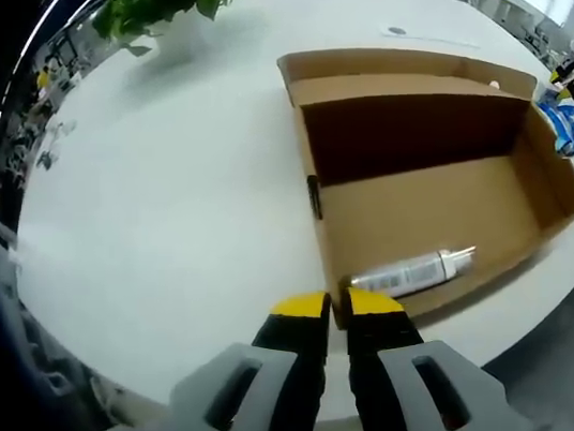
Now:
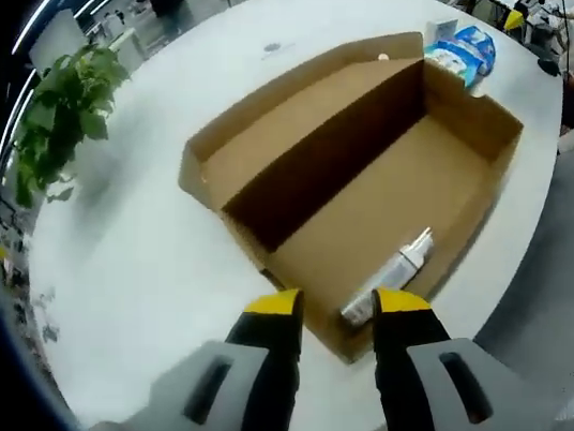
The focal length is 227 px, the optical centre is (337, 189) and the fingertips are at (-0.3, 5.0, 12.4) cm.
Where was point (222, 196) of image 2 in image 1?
[304, 99]
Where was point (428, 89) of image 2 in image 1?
[522, 131]
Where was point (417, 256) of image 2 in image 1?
[451, 266]
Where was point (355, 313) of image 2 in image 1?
[364, 287]
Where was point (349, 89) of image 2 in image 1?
[459, 88]
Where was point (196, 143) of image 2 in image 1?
[294, 58]
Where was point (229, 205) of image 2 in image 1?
[310, 109]
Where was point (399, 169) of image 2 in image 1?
[463, 185]
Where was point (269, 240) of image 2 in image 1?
[325, 173]
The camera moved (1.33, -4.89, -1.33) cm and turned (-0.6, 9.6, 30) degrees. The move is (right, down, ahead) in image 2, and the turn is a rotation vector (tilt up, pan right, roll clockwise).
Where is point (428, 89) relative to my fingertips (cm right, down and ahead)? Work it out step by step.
Same point in image 1: (522, 131)
Lens distortion: too large to triangulate
Depth by eye: about 26.8 cm
Right of the camera: about 12.4 cm
Down from the camera: about -13.6 cm
From the fingertips = (right, down, depth) - fingertips = (12.4, -13.6, 26.8) - (-0.3, 5.0, 12.4) = (12.7, -18.6, 14.4) cm
Between the fingers? no
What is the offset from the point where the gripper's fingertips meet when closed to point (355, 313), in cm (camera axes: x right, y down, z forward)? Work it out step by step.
Same point in image 1: (364, 287)
Lens distortion: too large to triangulate
Depth by eye: about 17.8 cm
Right of the camera: about 1.5 cm
Down from the camera: about 10.9 cm
From the fingertips = (right, down, depth) - fingertips = (1.5, 10.9, 17.8) - (-0.3, 5.0, 12.4) = (1.8, 5.9, 5.4) cm
Between the fingers? no
